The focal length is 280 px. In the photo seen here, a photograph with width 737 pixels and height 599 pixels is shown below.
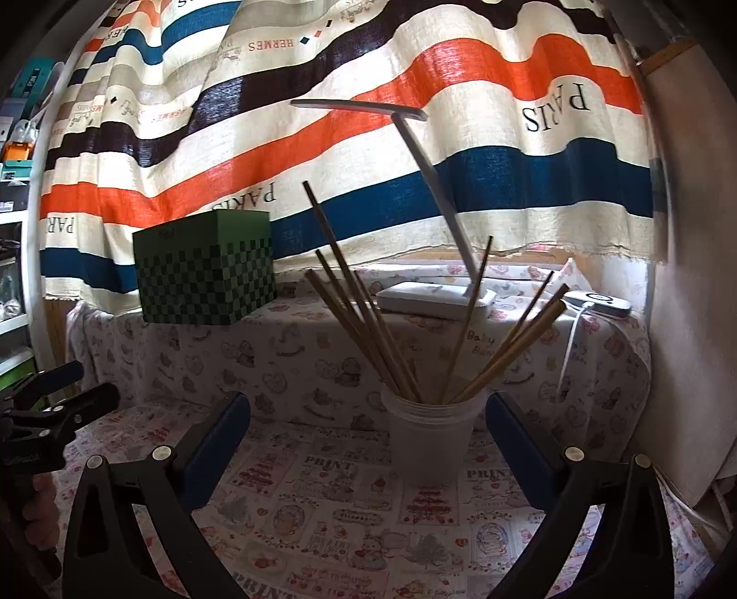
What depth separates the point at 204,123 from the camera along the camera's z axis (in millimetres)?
291

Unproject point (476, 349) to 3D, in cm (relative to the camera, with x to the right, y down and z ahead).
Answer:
(11.3, 4.1, 28.0)

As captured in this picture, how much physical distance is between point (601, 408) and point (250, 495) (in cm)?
44.4

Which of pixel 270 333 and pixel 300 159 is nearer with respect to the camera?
pixel 270 333

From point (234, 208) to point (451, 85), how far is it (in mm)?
376

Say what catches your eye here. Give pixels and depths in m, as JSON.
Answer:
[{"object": "white cup", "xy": [430, 437], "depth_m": 0.214}, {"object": "white desk lamp", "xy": [435, 299], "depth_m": 0.290}, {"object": "green checkered box", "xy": [207, 272], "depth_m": 0.279}]

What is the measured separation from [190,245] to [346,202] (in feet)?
0.71

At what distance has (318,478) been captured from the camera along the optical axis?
24.9 centimetres

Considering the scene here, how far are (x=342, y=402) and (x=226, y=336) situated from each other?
0.543ft

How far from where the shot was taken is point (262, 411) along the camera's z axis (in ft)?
1.13

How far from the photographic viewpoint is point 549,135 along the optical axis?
23.4 centimetres

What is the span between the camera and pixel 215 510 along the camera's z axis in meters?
0.19

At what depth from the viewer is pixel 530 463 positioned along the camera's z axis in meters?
0.07

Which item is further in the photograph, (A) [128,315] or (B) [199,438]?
(A) [128,315]

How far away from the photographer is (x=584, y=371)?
25.9 centimetres

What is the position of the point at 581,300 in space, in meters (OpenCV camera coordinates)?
(0.266, -0.013, 0.281)

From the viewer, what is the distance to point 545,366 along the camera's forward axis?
10.75 inches

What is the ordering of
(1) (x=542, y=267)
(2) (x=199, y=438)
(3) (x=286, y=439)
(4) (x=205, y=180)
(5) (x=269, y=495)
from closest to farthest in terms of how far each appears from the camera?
1. (2) (x=199, y=438)
2. (5) (x=269, y=495)
3. (3) (x=286, y=439)
4. (4) (x=205, y=180)
5. (1) (x=542, y=267)
